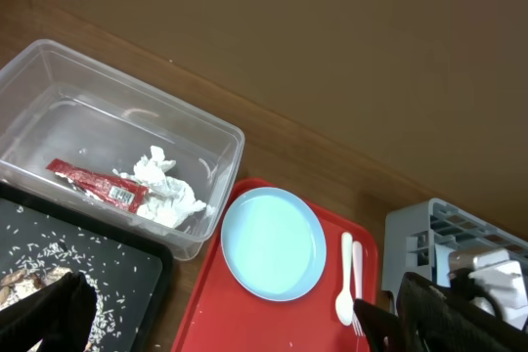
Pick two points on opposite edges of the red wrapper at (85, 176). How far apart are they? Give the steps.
Real size ≈ 13.5 cm
Opposite edges: (52, 162), (142, 201)
Apparent size = √((142 - 52)² + (201 - 162)²) = 98 px
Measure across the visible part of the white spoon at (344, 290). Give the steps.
Real size ≈ 15.3 cm
Opposite edges: (344, 233), (344, 325)
Apparent size = 325 - 233 = 92 px
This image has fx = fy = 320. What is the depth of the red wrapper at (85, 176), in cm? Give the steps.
Depth = focal length · real size / apparent size = 320 · 13.5 / 98 = 44.1 cm
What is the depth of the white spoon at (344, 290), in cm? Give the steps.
Depth = focal length · real size / apparent size = 320 · 15.3 / 92 = 53.2 cm
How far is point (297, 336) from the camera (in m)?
0.480
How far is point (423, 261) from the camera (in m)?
0.519
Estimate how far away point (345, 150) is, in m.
0.682
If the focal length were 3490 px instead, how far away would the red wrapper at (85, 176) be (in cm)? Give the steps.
Depth = focal length · real size / apparent size = 3490 · 13.5 / 98 = 480.8 cm
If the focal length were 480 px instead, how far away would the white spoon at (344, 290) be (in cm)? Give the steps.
Depth = focal length · real size / apparent size = 480 · 15.3 / 92 = 79.8 cm
